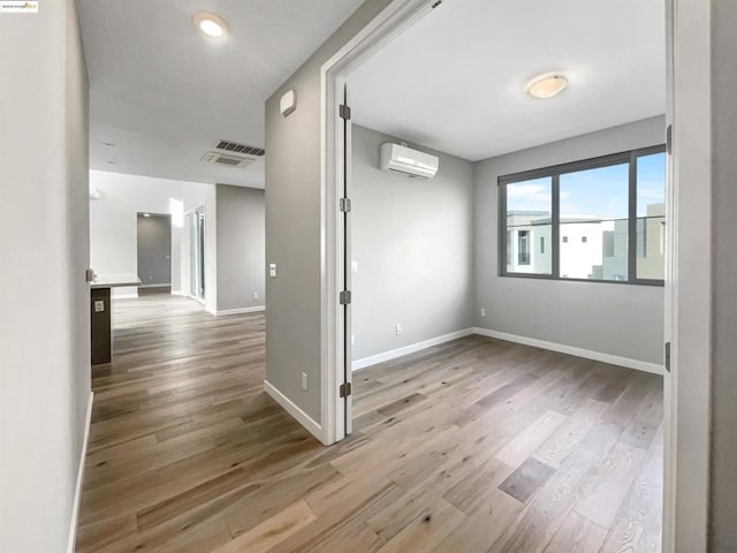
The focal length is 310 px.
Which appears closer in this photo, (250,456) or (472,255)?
(250,456)

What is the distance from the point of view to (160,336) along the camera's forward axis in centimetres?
472

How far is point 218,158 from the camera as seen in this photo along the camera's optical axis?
4.44 meters

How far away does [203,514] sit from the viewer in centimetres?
149

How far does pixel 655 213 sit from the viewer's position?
130 inches

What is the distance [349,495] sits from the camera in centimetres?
160

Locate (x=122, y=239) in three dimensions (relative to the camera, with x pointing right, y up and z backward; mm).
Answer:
(-6715, 1022, -8383)

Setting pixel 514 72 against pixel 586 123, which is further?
pixel 586 123

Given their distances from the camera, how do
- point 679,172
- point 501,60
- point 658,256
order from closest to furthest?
point 679,172 < point 501,60 < point 658,256

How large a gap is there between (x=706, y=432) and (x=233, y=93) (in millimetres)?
3390

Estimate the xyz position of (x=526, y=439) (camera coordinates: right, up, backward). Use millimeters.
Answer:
(1093, -1125, -2119)

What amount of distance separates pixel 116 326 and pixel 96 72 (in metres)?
4.49

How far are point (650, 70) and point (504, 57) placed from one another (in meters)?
1.24

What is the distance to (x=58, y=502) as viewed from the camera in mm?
1071

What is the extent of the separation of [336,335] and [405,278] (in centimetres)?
206

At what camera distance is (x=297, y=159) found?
7.51 feet

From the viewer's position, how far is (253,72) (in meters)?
2.34

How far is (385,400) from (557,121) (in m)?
3.43

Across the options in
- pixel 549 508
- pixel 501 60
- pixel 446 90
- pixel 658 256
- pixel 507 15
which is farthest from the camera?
pixel 658 256

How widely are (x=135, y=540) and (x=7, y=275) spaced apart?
1350 millimetres

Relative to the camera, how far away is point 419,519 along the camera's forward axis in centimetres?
147

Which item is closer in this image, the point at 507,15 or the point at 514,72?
the point at 507,15

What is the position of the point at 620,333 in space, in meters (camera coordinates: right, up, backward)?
(2.86, -0.65, -3.48)
